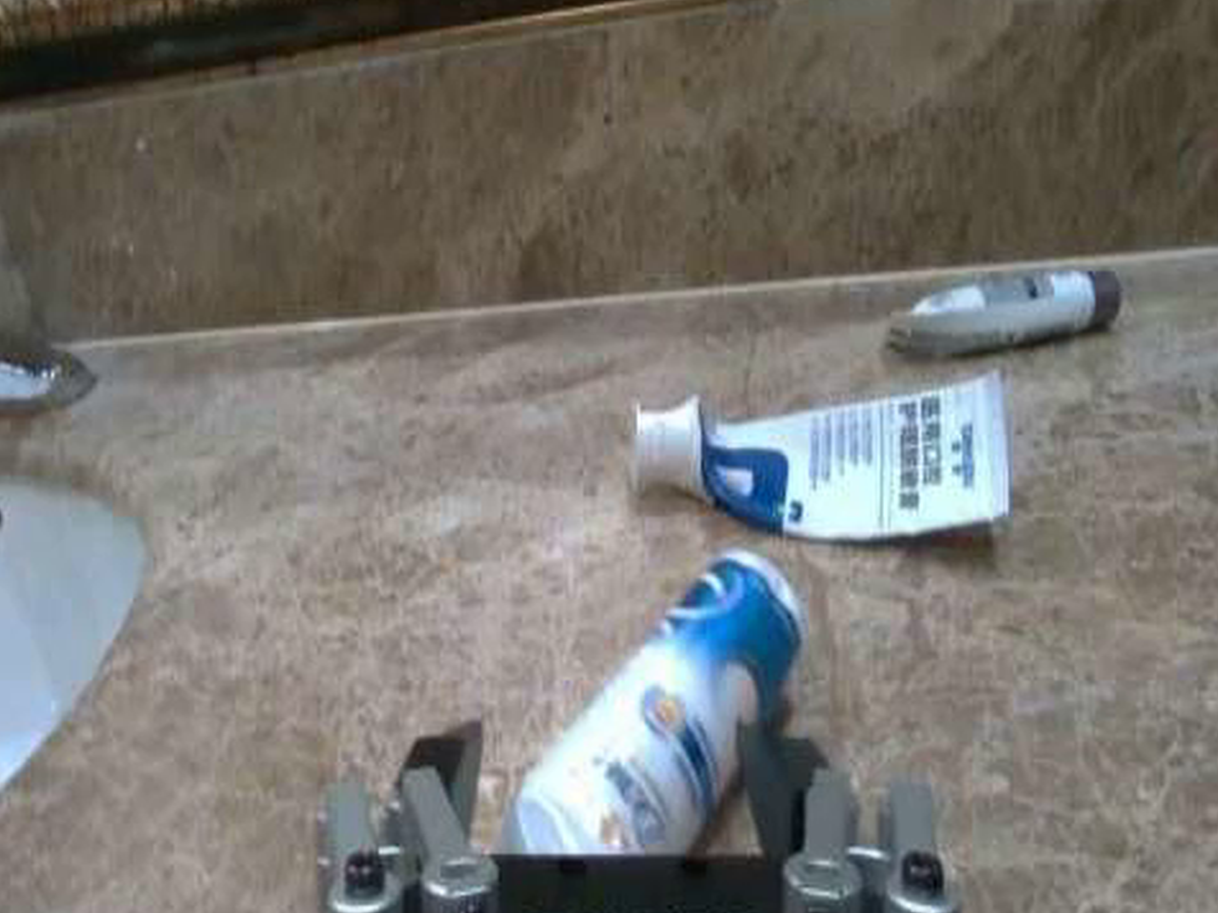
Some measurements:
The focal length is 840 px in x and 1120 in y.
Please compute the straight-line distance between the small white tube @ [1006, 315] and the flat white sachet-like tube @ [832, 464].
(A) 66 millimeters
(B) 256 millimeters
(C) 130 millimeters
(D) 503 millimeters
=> C
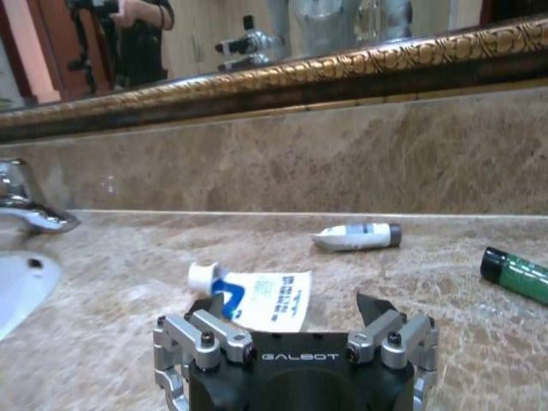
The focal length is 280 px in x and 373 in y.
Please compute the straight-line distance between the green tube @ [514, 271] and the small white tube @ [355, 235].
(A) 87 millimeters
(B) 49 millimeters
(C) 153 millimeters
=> C
